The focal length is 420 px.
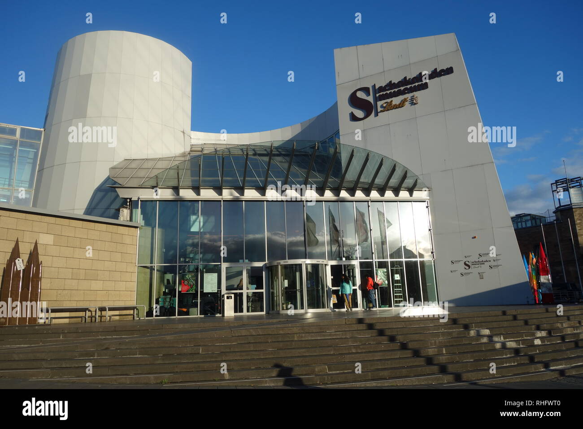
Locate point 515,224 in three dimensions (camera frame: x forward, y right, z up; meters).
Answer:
(48.03, 25.39, -1.14)

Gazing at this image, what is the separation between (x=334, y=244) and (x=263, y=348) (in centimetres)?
1142

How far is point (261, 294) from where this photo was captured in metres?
19.5

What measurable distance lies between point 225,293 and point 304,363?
10.4m

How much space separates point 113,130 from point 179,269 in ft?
40.1

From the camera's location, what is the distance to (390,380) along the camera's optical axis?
8477 mm

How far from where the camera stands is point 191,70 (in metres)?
32.9

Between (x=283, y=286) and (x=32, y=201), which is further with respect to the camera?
(x=32, y=201)

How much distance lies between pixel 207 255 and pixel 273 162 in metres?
5.66

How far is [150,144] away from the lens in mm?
27656

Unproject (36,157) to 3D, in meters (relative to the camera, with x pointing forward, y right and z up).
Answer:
(27.03, -16.23, 3.61)

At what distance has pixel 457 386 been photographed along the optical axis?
8109mm

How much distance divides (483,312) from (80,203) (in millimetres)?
21946

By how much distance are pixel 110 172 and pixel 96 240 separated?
17.2 ft

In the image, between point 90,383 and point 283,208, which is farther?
point 283,208

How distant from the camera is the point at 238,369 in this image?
905 centimetres

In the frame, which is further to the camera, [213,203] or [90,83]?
[90,83]

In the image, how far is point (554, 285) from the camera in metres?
38.6

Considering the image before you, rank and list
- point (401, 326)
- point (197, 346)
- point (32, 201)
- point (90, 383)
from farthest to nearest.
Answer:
point (32, 201) > point (401, 326) > point (197, 346) > point (90, 383)

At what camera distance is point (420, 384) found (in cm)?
845

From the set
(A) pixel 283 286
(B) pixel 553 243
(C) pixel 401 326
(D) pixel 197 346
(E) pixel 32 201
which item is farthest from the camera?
(B) pixel 553 243

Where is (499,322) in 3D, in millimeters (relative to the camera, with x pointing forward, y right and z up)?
(12586, 6176, -3198)

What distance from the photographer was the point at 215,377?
8.59 meters
